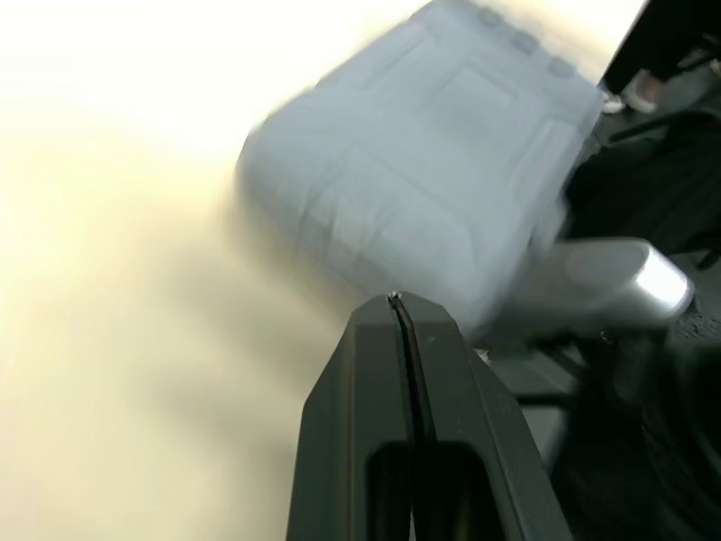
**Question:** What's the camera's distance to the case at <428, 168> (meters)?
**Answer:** I'd estimate 0.155 meters.

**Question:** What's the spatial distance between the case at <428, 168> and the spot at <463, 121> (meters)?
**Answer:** About 0.036 meters, straight-line.

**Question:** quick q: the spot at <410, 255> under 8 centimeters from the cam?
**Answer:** no

